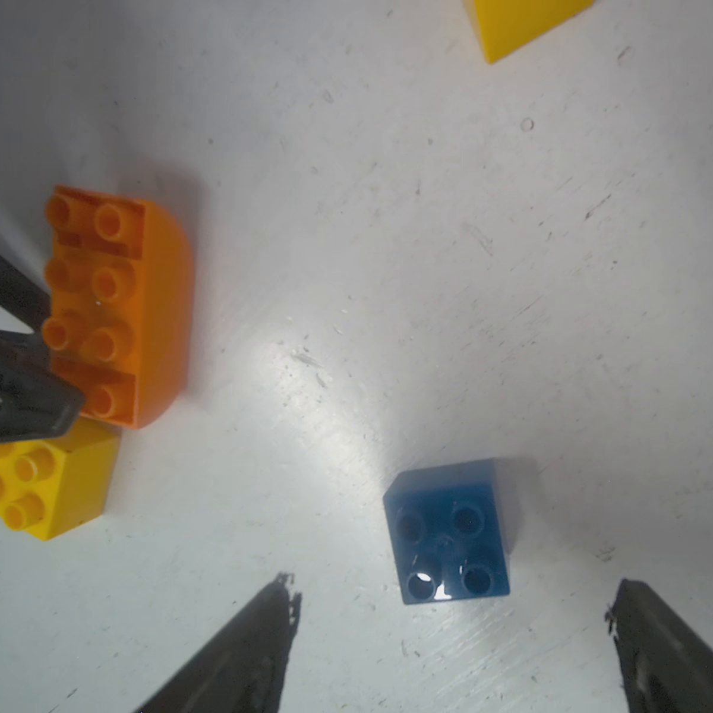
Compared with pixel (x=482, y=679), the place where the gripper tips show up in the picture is higher.
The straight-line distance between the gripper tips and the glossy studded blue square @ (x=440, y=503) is 2.2 centimeters.
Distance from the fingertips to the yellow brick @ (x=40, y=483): 13.1 centimeters.
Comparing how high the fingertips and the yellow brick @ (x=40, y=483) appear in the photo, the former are lower.
